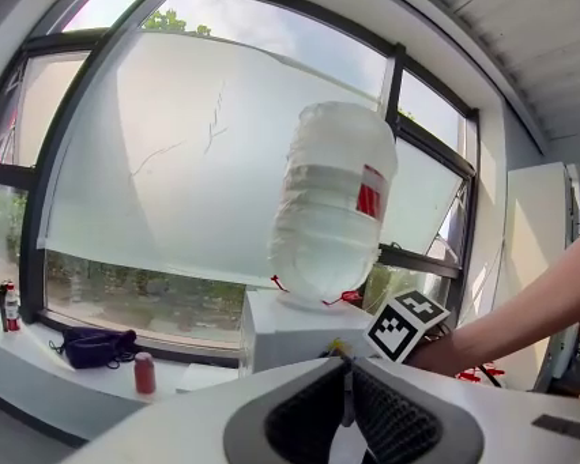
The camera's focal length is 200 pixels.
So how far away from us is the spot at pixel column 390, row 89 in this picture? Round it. It's 108 cm away.
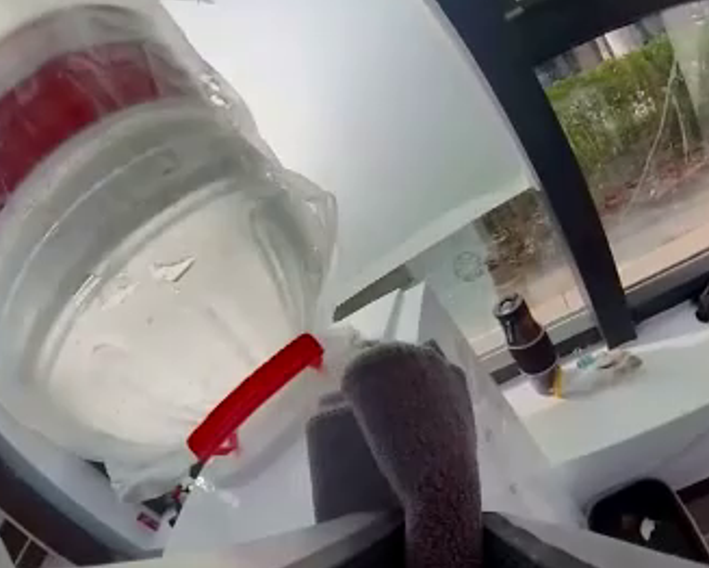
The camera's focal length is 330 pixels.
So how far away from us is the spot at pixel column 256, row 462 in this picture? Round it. It's 22 cm away.
